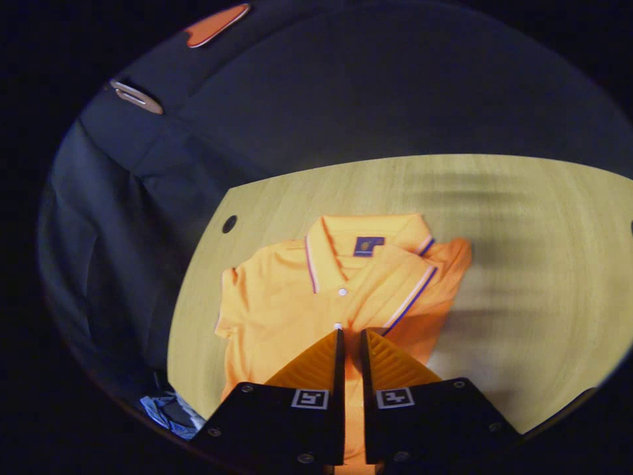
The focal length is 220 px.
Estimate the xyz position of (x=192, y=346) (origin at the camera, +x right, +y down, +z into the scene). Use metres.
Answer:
(-0.274, 0.252, 0.333)

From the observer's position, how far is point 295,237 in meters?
0.330

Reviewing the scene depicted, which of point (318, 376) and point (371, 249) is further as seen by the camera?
point (371, 249)

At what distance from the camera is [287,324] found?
0.817ft

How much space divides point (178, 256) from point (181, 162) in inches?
20.33

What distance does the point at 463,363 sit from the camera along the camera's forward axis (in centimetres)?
12.7

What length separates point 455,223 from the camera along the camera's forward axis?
208mm

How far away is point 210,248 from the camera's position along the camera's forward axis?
46.1 centimetres

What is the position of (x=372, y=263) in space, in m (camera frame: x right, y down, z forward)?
(0.058, 0.031, 0.214)

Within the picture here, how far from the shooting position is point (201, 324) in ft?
1.134

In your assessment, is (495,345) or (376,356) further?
(495,345)

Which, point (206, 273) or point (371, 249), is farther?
point (206, 273)

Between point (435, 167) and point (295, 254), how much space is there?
0.851ft

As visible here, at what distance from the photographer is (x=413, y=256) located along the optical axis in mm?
189

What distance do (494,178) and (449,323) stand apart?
0.745 ft

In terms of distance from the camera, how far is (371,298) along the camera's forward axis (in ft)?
0.629

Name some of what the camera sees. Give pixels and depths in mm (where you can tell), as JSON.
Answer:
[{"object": "wooden table", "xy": [549, 264]}, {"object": "striped cuff", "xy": [412, 297], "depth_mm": 173}, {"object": "orange polo shirt", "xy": [279, 297], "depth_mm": 287}]

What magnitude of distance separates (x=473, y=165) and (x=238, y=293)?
435 millimetres
